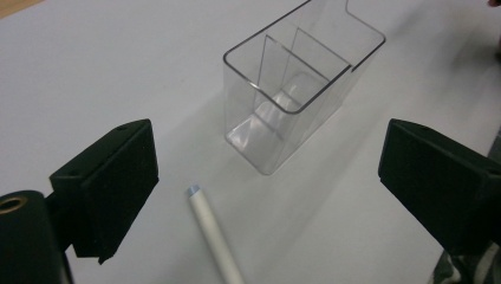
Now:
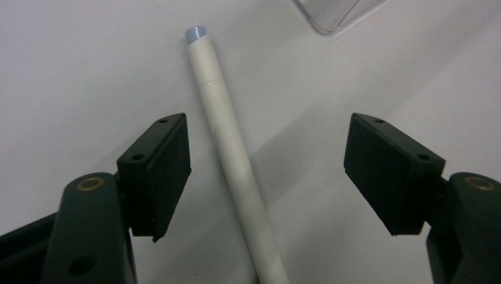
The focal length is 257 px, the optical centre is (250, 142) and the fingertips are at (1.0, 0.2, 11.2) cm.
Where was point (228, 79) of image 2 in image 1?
[219, 220]
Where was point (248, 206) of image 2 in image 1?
out of view
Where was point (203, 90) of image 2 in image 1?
[201, 221]
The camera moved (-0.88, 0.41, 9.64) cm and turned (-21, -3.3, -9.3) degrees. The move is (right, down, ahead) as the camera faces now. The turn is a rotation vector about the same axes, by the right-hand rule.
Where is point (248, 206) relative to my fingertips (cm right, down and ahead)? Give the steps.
Same point in image 1: out of view, so can't triangulate
Depth ≈ 11.7 cm
Right of the camera = (x - centre x) * depth / focal length = (248 - 250) * 11.7 / 257 = -0.1 cm
Down from the camera = (y - centre y) * depth / focal length = (206 - 142) * 11.7 / 257 = 2.9 cm
From the fingertips = (right, down, depth) - fingertips = (-0.1, 2.9, 11.7) - (1.0, 0.2, 11.2) = (-1.1, 2.7, 0.5) cm
Between the fingers? no
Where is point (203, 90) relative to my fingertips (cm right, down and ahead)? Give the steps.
Same point in image 1: (201, 221)
Lens distortion: small
Corrected for the turn = (201, 221) rotated by (21, 3.3, 9.3) degrees = (214, 117)
Shift in y = 117 - 90 = 27 px
Pixels from centre = 117 - 142 = -25 px
Depth = (focal length * move down - pixels from centre * move ahead) / shift = (257 * 0.41 - (-25) * 9.64) / 27 = (105.37 - (-241)) / 27 = 346.37 / 27 = 12.8 cm
Right of the camera = (x - centre x) * depth / focal length = (203 - 250) * 12.8 / 257 = -2.3 cm
Down from the camera = (y - centre y) * depth / focal length = (90 - 142) * 12.8 / 257 = -2.6 cm
From the fingertips = (right, down, depth) - fingertips = (-2.3, -2.6, 12.8) - (1.0, 0.2, 11.2) = (-3.3, -2.8, 1.6) cm
Between the fingers? no
